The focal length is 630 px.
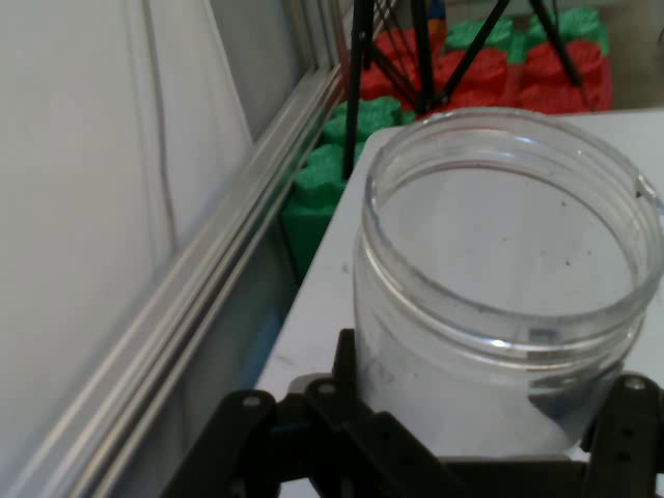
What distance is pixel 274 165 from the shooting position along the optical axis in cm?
89.7

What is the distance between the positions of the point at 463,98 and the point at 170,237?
1.707 feet

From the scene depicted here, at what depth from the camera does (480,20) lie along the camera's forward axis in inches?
50.50

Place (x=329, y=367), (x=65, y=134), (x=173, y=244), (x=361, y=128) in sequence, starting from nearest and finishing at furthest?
(x=329, y=367) < (x=65, y=134) < (x=173, y=244) < (x=361, y=128)

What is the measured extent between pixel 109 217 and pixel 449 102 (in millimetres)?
568

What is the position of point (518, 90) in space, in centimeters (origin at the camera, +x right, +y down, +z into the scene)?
(31.4, -26.8, 106.3)

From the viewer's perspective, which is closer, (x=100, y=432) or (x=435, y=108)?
(x=100, y=432)

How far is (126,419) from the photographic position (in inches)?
22.48

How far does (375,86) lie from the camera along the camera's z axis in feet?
3.655

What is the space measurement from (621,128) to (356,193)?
1.052ft

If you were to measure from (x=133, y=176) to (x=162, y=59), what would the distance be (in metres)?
0.154

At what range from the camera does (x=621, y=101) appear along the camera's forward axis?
1.852 meters

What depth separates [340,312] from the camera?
0.598 metres

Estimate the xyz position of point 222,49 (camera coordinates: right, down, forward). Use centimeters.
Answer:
(-15.3, -28.2, 88.6)

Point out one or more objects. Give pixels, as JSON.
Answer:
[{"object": "jar", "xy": [508, 289]}]

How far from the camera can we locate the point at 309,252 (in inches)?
38.23

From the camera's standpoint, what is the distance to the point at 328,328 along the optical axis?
1.917ft

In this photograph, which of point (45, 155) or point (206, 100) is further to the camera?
point (206, 100)
